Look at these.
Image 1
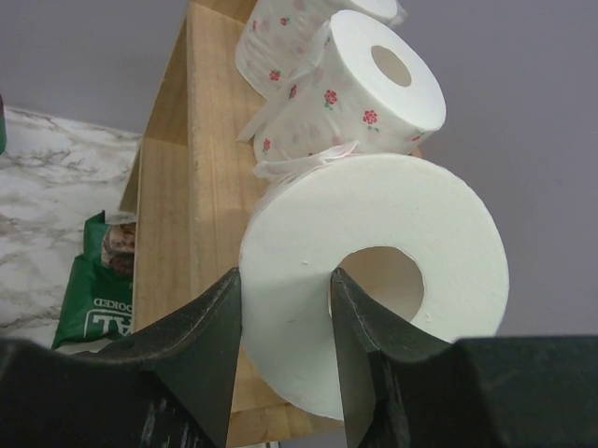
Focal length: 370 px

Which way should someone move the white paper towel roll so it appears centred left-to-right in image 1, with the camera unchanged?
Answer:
left
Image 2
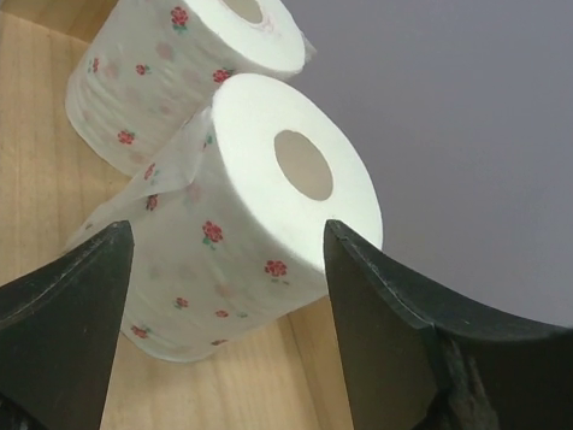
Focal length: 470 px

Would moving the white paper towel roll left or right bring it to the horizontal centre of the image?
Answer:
right
